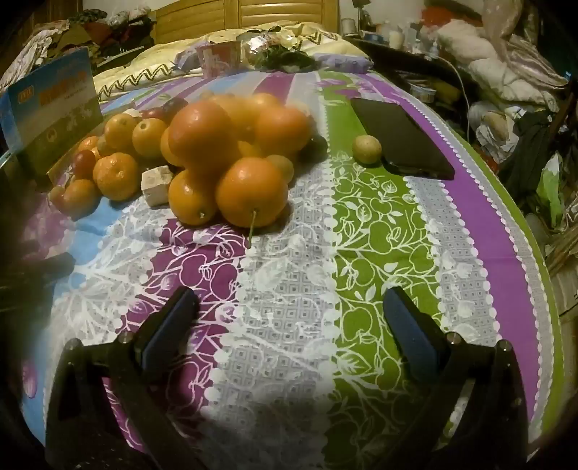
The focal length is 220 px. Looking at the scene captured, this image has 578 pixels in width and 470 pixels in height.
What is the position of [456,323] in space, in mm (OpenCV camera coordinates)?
(90, 49, 83)

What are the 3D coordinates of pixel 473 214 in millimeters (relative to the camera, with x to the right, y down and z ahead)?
(151, -13, 130)

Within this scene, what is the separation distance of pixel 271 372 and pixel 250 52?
2.430ft

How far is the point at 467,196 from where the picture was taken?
0.471 feet

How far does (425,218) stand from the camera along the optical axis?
5.11 inches

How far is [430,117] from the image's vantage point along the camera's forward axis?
24.2 cm

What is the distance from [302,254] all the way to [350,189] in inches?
2.44

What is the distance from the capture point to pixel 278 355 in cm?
8.4

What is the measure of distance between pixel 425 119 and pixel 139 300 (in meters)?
0.363

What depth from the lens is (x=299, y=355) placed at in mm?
84

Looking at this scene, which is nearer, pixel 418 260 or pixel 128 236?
pixel 418 260

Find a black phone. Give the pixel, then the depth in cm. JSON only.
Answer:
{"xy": [401, 139], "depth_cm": 18.7}

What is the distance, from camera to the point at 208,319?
0.315ft

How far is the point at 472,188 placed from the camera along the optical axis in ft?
0.493

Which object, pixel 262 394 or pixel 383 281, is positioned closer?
pixel 262 394

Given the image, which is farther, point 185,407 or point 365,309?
point 365,309

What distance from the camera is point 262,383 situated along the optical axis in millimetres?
75

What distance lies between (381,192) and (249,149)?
0.323 feet
